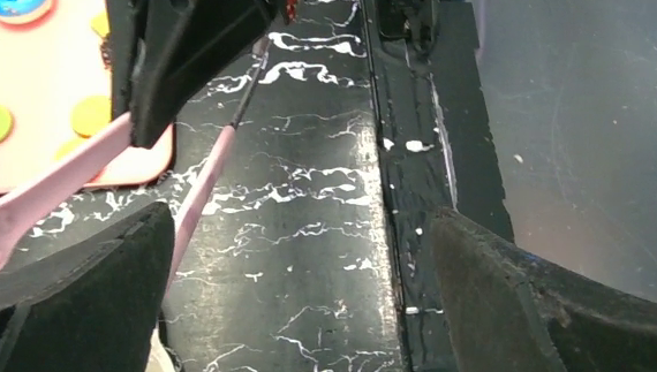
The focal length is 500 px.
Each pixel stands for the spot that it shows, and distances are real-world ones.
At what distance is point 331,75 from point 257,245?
20.3 centimetres

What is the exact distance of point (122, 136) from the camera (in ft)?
0.666

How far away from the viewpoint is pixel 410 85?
0.551 m

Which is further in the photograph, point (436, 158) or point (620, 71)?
point (620, 71)

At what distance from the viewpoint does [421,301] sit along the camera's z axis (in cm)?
48.6

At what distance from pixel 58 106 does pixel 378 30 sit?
359 mm

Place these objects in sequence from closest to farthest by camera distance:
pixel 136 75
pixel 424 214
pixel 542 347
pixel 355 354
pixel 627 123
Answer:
pixel 542 347 < pixel 136 75 < pixel 355 354 < pixel 424 214 < pixel 627 123

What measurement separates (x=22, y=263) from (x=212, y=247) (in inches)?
7.11

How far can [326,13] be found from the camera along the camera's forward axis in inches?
22.41

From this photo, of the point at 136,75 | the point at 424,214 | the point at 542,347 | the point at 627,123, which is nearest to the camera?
the point at 542,347

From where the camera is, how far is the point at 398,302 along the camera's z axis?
48.3 cm

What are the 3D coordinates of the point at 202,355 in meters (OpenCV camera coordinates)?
(-0.115, 0.153, 0.455)

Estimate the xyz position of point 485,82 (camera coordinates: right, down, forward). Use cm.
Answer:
(17.5, -11.6, 55.7)

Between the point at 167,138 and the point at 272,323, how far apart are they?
0.212 m

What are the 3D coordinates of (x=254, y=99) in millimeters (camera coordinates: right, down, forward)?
(-81, -94, 533)

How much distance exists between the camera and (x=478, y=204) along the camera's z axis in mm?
514

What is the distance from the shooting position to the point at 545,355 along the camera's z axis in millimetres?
81

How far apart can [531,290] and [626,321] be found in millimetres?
19

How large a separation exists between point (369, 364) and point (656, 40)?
50.2cm

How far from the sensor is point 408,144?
53.1 cm

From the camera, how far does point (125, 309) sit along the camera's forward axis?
0.360 feet

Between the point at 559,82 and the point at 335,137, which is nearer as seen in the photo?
the point at 335,137

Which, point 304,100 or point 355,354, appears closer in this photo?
point 355,354
